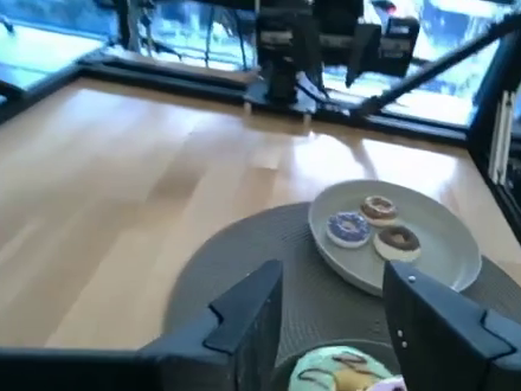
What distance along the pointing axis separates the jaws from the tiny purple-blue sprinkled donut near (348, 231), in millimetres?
307 millimetres

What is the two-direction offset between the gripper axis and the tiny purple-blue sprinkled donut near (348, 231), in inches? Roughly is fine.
right by 2 inches, down by 4 inches

